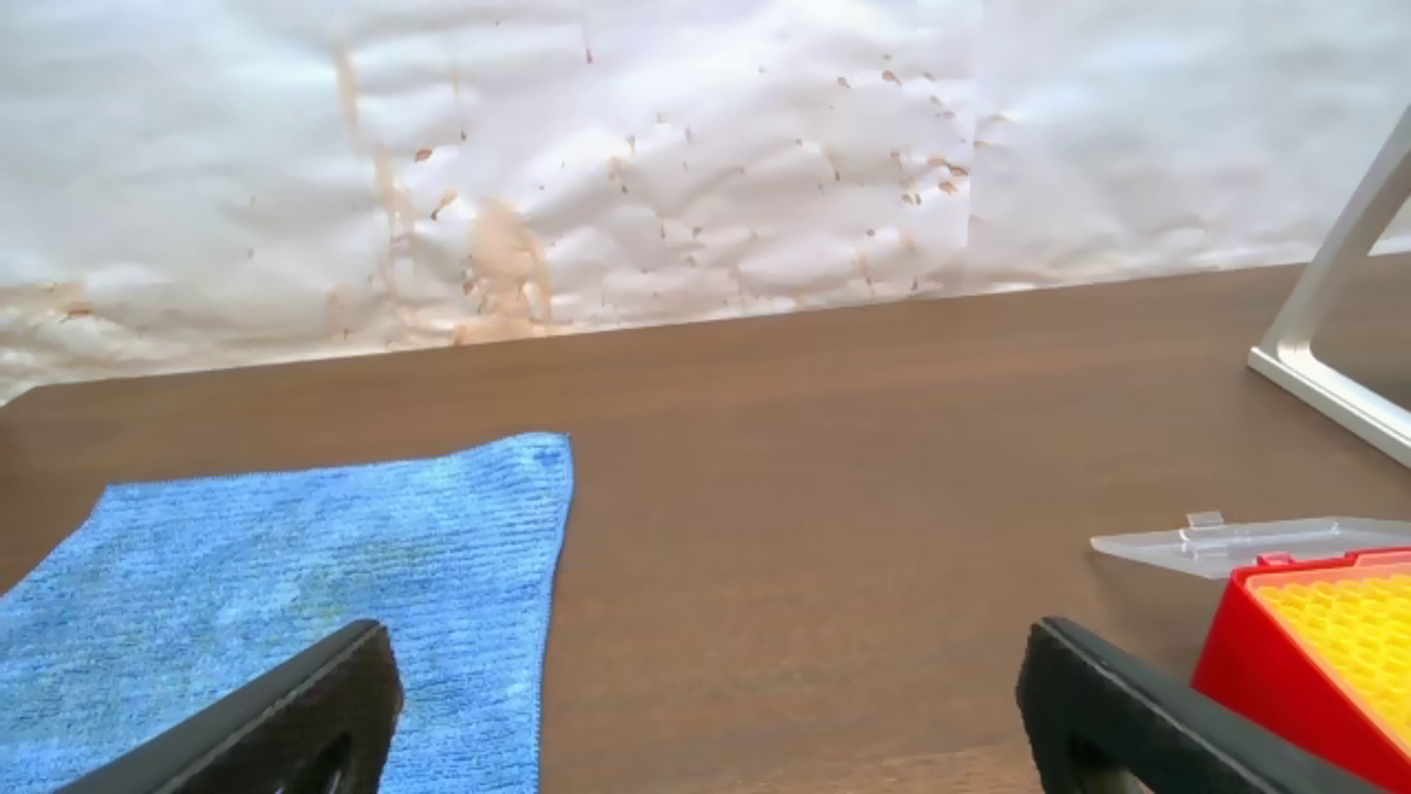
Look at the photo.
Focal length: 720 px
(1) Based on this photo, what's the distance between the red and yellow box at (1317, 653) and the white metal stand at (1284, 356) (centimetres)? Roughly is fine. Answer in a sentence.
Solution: My estimate is 32 cm.
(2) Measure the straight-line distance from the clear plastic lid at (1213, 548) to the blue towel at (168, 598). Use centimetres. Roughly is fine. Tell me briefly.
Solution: Around 53 cm.
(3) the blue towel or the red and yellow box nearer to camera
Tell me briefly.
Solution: The red and yellow box, it seems.
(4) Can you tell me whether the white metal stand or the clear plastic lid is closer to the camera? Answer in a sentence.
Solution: The clear plastic lid is the nearer one.
